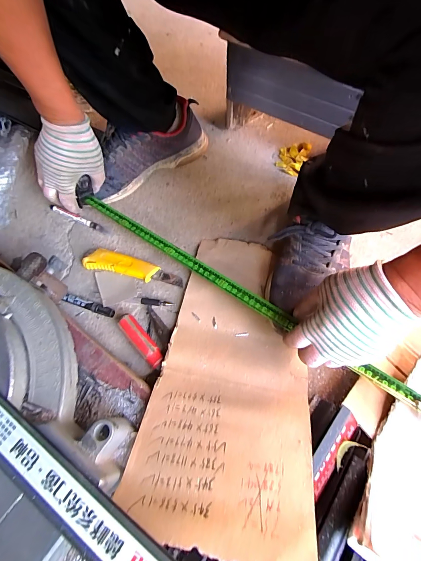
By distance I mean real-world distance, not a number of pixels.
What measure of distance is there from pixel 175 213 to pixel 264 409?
1.187 ft

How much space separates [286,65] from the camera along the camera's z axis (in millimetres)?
468

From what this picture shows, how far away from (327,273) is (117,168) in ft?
1.31

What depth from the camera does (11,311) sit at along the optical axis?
14.54 inches

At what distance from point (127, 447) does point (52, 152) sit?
41.6 cm

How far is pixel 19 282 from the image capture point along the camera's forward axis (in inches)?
15.37

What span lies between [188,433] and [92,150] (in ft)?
1.39

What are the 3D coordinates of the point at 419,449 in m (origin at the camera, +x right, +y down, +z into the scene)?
(0.239, 0.194, 0.344)

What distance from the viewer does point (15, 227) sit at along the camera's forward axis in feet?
1.82

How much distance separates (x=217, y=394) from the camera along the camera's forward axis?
0.37m

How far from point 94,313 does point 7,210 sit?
0.996 ft

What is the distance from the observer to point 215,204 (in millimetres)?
558

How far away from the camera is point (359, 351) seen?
1.035 feet

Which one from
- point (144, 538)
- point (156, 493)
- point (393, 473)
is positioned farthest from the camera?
point (393, 473)

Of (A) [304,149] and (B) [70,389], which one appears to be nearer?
(B) [70,389]

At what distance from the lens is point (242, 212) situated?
0.55 metres

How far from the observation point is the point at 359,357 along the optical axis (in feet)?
1.05

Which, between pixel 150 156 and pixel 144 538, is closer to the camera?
pixel 144 538

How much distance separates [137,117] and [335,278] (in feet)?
1.33

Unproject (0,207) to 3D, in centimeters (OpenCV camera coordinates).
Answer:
(-40.6, -14.2, 58.1)

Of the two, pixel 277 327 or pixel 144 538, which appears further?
pixel 277 327

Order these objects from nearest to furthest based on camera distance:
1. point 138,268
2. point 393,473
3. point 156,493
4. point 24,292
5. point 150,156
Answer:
point 156,493
point 393,473
point 24,292
point 138,268
point 150,156

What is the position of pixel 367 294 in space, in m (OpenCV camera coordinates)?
(0.158, 0.014, 0.304)
